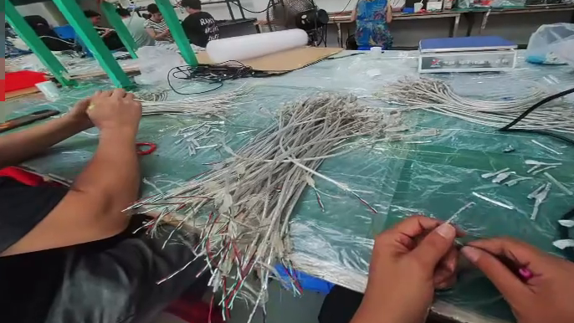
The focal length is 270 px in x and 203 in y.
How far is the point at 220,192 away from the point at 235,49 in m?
1.087

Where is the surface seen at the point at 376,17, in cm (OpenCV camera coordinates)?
(82.8, -177.6, 208.9)

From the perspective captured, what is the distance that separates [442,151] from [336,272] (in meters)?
0.312

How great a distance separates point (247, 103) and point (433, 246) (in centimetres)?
67.2

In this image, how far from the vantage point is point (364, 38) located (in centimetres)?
229.8

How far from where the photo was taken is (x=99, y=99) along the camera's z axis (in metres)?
0.548

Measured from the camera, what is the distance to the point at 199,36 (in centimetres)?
314.5

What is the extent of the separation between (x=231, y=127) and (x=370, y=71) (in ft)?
1.873

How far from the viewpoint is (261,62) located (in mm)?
1152

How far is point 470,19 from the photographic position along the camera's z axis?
2.471 meters

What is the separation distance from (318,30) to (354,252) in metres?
1.683

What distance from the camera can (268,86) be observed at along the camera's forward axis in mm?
889

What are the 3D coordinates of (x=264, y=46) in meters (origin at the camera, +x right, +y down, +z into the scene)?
(-0.115, -0.746, 1.204)

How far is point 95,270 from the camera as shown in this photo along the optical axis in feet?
1.885

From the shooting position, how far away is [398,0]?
2345 mm

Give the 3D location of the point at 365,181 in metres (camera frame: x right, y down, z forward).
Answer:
(0.125, 0.040, 0.426)

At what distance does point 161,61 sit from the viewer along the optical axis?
1.123 meters

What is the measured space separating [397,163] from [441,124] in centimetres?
19.4
